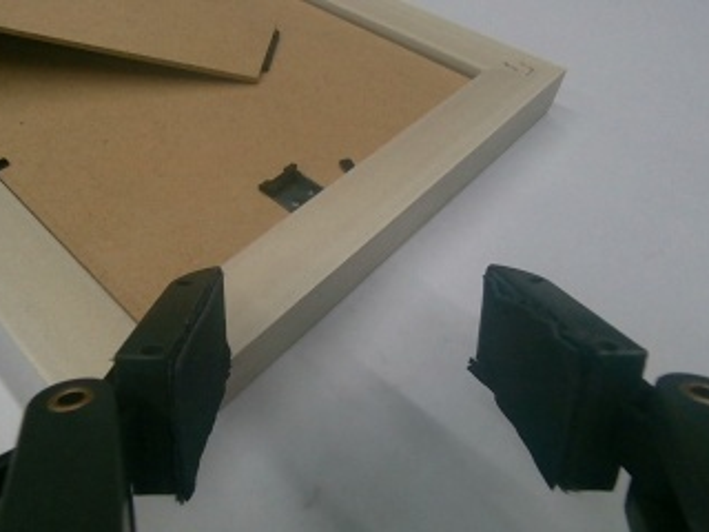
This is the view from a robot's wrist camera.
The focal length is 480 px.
camera range to the spot at pixel [311, 475]:
11 cm
distance the spot at pixel [623, 351] to the spot at pixel [302, 280]:
6 cm
the spot at pixel [360, 324] distance from lens:
14 cm
camera depth of the spot at pixel [233, 311]:
10 cm
which nearer the spot at pixel [302, 280] vs the spot at pixel [623, 351]:
the spot at pixel [623, 351]
